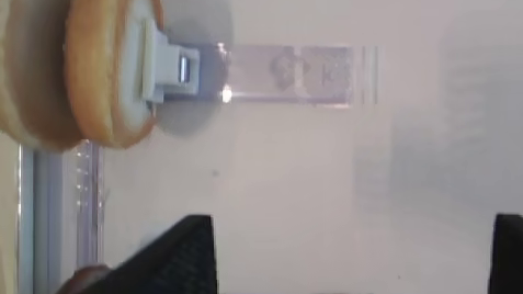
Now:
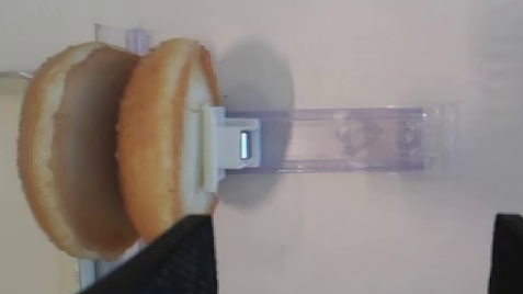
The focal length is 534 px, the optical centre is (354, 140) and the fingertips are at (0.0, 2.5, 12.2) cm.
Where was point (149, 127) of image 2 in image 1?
[94, 18]
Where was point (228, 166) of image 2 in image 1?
[166, 78]
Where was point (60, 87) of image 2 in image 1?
out of view
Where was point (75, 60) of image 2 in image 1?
out of view
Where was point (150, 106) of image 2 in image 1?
[97, 0]
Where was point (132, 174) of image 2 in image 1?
[75, 61]
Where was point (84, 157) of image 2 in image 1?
[34, 47]
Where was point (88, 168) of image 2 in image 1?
[36, 58]
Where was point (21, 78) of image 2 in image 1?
out of view
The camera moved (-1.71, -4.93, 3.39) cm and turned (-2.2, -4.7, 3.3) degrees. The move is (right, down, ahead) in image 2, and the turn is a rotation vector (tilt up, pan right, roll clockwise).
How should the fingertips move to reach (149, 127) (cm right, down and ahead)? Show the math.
Match in image 1: (94, 18)
Lens distortion: small
With the camera's turn undone = (94, 18) rotated by (2.2, 4.7, -3.3) degrees = (137, 15)
Disparity in y = 15 - 127 = -112 px
Pixels from centre = 15 - 140 = -125 px
Depth = (focal length · move down - pixels from centre · move ahead) / disparity = (534 · (-4.93) - (-125) · 3.39) / (-112) = (-2632.62 - (-423.75)) / (-112) = -2208.87 / (-112) = 19.7 cm
Right of the camera = (x - centre x) · depth / focal length = (149 - 354) · 19.7 / 534 = -7.6 cm
Down from the camera = (y - centre y) · depth / focal length = (127 - 140) · 19.7 / 534 = -0.5 cm
Offset = (right, down, depth) - fingertips = (-7.6, -0.5, 19.7) - (0.0, 2.5, 12.2) = (-7.6, -3.0, 7.5) cm
Between the fingers? no
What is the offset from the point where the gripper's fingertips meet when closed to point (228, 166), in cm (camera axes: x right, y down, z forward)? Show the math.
Match in image 1: (166, 78)
Lens distortion: small
With the camera's turn undone = (166, 78) rotated by (2.2, 4.7, -3.3) degrees = (209, 68)
Disparity in y = 68 - 166 = -98 px
Pixels from centre = 68 - 140 = -72 px
Depth = (focal length · move down - pixels from centre · move ahead) / disparity = (534 · (-4.93) - (-72) · 3.39) / (-98) = (-2632.62 - (-244.08)) / (-98) = -2388.54 / (-98) = 24.4 cm
Right of the camera = (x - centre x) · depth / focal length = (228 - 354) · 24.4 / 534 = -5.8 cm
Down from the camera = (y - centre y) · depth / focal length = (166 - 140) · 24.4 / 534 = 1.2 cm
Offset = (right, down, depth) - fingertips = (-5.8, 1.2, 24.4) - (0.0, 2.5, 12.2) = (-5.8, -1.3, 12.2) cm
Between the fingers? no
